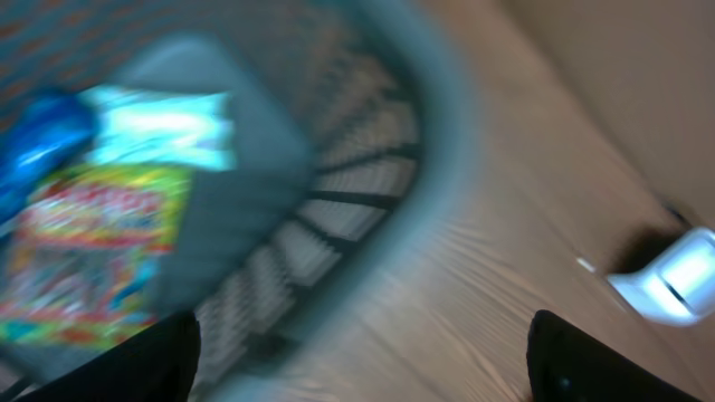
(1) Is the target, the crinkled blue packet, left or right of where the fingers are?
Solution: Left
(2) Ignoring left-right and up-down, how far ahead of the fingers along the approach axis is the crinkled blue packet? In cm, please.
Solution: About 23.8 cm
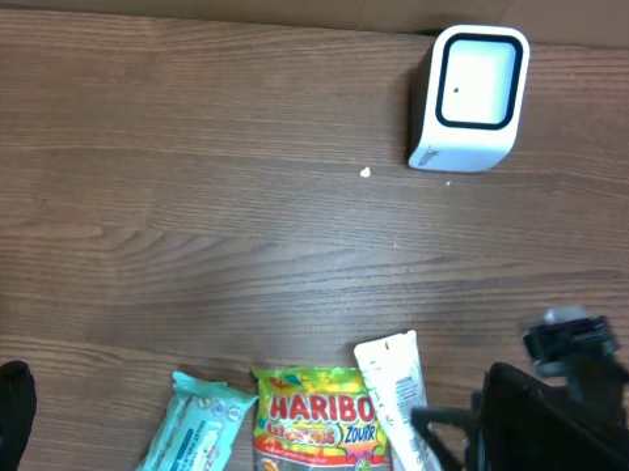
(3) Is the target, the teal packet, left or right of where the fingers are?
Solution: Left
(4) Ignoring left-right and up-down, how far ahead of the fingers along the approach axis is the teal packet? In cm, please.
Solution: About 19.3 cm
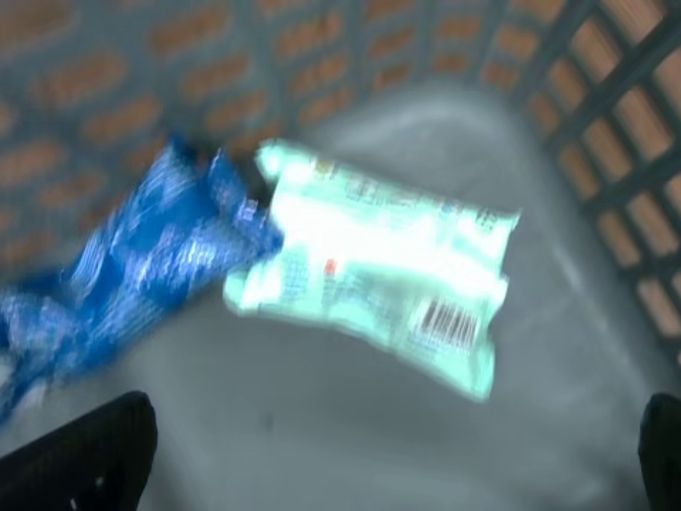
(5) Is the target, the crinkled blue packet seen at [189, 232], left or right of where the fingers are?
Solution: Left
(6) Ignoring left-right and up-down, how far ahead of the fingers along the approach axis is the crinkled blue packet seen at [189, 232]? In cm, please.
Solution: About 9.7 cm
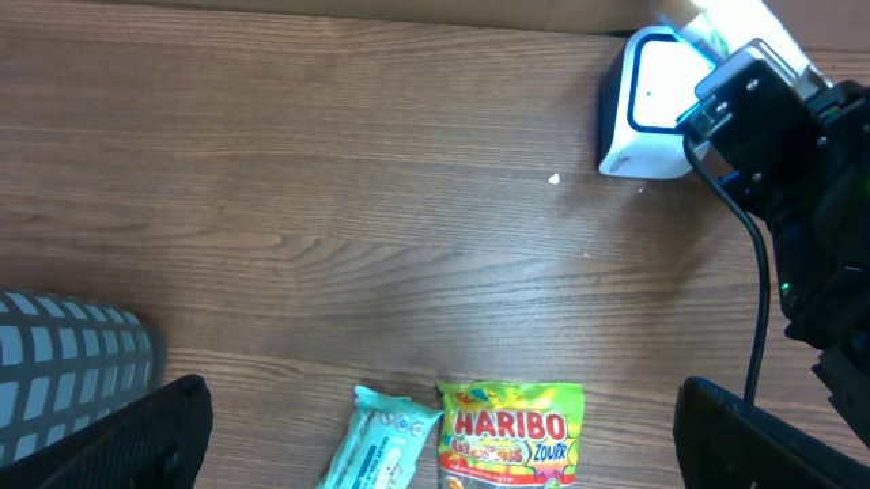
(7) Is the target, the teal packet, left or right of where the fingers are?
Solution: Left
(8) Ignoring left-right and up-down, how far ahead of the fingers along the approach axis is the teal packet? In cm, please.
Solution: About 19.6 cm
